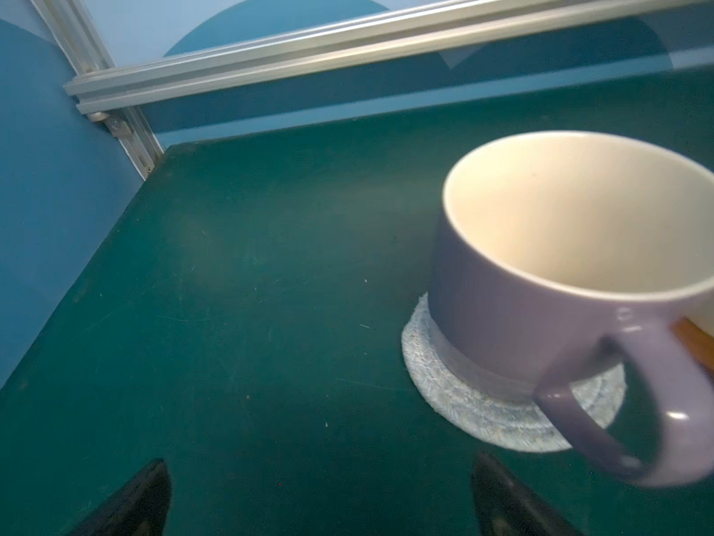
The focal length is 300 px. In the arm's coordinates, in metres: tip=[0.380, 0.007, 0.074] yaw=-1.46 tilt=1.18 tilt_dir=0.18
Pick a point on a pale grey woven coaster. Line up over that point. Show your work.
Pale grey woven coaster: pixel (452, 398)
Going straight down, the gripper lands at: (336, 503)
Offset right in the picture ≈ 0.063 m
Offset up in the picture ≈ 0.039 m
Picture right, in the arm's axes = (cos(yaw), sin(yaw)) = (cos(-1.46), sin(-1.46)) = (0.111, -0.994)
Picture up, in the arm's axes = (-sin(yaw), cos(yaw)) = (0.994, 0.111)
Move = offset right × picture right + offset up × picture up = 0.063 × (0.111, -0.994) + 0.039 × (0.994, 0.111) = (0.046, -0.058) m
Target = tip + move = (0.380, 0.007) + (0.046, -0.058) = (0.426, -0.051) m
Distance to move = √(0.046² + (-0.058)²) = 0.074 m
Already lined up (within 0.02 m)? 0.074 ≥ 0.02, so no
